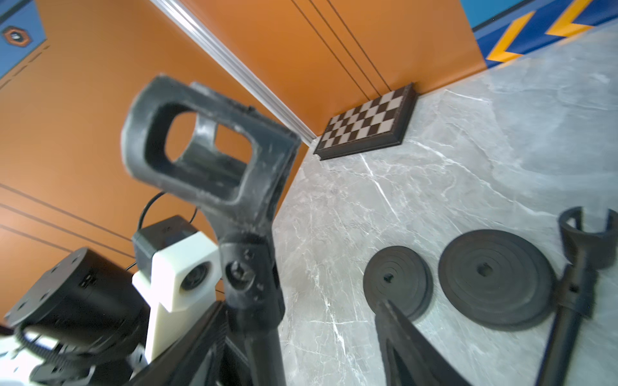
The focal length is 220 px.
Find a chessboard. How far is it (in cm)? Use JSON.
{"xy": [370, 127], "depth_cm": 57.5}
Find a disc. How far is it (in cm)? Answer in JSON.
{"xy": [496, 276], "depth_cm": 25.0}
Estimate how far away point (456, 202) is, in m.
0.349
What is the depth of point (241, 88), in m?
0.806
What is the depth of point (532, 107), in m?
0.337
